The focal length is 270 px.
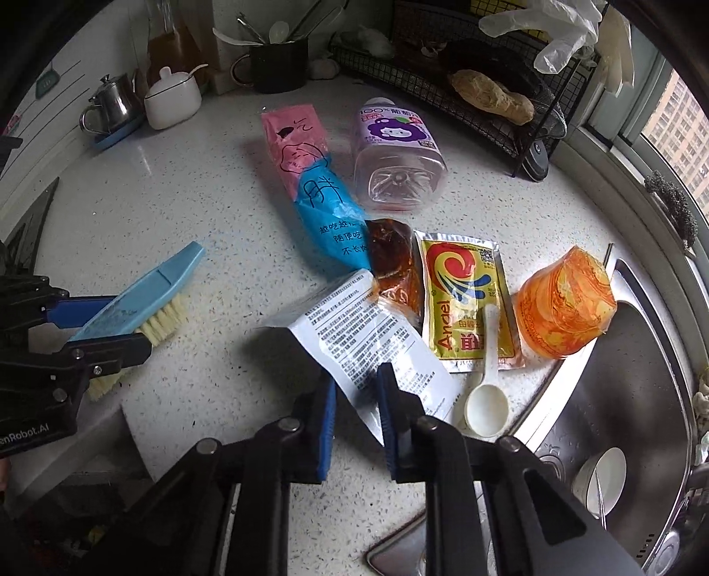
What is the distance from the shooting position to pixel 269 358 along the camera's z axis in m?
0.141

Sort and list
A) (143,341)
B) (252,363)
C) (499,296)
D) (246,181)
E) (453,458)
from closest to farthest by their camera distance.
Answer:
(453,458)
(143,341)
(252,363)
(499,296)
(246,181)

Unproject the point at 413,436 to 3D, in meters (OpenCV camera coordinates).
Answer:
(0.018, 0.042, 0.075)

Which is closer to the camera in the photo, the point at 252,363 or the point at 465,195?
the point at 252,363

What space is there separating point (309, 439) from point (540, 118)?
1.097ft

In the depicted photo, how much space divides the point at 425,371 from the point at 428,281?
5.8 cm

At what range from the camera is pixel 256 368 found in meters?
0.138

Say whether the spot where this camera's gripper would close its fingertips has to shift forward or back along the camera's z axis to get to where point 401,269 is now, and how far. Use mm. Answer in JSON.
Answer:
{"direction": "forward", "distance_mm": 22}

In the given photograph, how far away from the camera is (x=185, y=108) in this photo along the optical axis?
0.243m

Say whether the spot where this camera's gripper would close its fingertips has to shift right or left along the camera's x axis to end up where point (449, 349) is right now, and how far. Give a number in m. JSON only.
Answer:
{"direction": "right", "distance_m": 0.052}

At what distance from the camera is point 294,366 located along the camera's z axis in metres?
0.140

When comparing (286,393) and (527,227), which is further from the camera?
(527,227)

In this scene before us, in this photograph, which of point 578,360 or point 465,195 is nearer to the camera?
point 578,360

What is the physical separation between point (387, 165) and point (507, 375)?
6.09 inches

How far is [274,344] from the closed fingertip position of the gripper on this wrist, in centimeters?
5.0

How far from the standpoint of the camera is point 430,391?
13.1 centimetres

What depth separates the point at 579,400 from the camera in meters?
0.142

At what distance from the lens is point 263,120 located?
188 mm

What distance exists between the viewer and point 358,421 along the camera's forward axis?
0.425 feet

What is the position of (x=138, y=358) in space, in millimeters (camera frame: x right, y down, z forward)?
(-111, 29, 103)

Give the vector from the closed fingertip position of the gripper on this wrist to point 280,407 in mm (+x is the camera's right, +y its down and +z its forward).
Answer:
(-40, 18, 0)

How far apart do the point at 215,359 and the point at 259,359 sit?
27 millimetres

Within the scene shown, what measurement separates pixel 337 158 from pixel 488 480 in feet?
0.815

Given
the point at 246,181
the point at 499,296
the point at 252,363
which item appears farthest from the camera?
the point at 246,181

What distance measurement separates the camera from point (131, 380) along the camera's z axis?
0.405ft

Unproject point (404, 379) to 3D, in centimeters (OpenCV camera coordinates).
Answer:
(2.3, 3.7, 12.5)

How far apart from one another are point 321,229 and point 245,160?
5.33 inches
